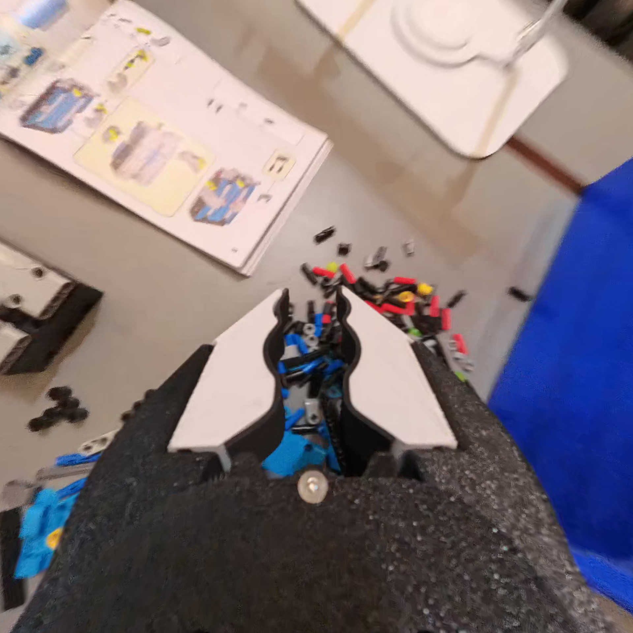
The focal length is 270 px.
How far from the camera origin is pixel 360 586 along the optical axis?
4.0 centimetres

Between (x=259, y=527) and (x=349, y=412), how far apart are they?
33mm

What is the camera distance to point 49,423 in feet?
0.488

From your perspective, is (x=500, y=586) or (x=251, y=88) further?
(x=251, y=88)

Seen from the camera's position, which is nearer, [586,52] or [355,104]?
[355,104]

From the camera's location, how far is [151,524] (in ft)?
0.152

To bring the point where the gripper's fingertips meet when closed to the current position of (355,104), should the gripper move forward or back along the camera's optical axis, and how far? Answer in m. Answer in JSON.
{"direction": "forward", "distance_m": 0.065}

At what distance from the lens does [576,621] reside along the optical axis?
39 millimetres

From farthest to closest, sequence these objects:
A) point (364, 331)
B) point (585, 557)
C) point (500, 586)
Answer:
1. point (585, 557)
2. point (364, 331)
3. point (500, 586)

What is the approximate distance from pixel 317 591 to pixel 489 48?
37.6 cm

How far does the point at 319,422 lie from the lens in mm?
170

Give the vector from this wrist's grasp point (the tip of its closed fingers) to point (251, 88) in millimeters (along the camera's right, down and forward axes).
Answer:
(-49, -160, 52)

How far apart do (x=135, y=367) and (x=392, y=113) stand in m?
0.272

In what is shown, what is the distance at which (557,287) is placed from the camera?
0.196 metres

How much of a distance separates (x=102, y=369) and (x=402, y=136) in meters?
0.276

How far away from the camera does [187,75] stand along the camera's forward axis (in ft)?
0.616

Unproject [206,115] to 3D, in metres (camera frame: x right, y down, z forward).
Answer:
(-0.078, -0.143, 0.189)

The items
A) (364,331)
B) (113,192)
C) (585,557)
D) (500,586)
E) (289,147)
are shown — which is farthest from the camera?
(289,147)

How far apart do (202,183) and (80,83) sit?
0.093 m

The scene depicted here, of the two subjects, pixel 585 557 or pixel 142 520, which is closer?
pixel 142 520

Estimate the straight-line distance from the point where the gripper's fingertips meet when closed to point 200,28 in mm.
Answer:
232

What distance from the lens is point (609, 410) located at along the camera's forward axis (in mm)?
116

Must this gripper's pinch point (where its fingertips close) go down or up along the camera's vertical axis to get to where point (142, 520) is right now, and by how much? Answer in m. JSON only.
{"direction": "down", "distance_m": 0.051}

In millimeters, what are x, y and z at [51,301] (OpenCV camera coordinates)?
(-134, -8, 134)

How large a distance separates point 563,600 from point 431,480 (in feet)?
0.074

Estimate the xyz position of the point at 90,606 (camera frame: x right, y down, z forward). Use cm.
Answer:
(-3.3, 4.2, 3.8)

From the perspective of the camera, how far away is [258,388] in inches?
3.02
